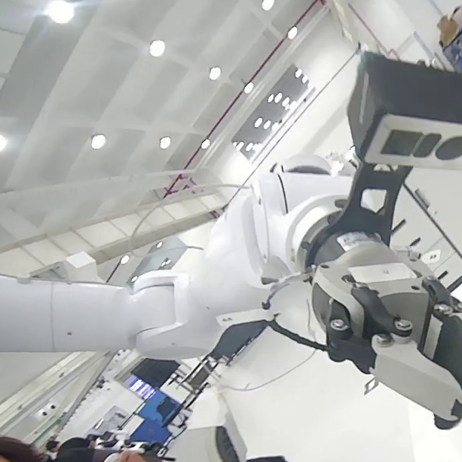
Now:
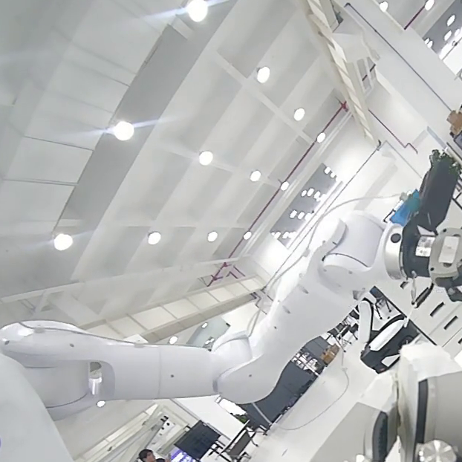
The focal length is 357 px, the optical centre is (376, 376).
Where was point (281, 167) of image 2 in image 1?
[245, 65]
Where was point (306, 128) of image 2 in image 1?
[275, 21]
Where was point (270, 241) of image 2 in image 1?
[232, 153]
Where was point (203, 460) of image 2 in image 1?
[163, 389]
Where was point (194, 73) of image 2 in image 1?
out of view
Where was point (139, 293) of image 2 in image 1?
[82, 207]
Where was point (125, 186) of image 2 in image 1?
[60, 77]
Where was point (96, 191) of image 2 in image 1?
[27, 83]
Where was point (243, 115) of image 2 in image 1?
out of view
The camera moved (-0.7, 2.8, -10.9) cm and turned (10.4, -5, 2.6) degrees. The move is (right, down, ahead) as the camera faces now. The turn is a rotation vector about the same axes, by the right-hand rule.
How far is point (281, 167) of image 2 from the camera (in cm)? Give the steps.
Same point in image 1: (245, 65)
Lens distortion: too large to triangulate
Estimated depth ~ 608.5 cm
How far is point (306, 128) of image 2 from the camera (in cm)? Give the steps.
Same point in image 1: (275, 21)
Lens distortion: too large to triangulate
Estimated depth ~ 590.6 cm
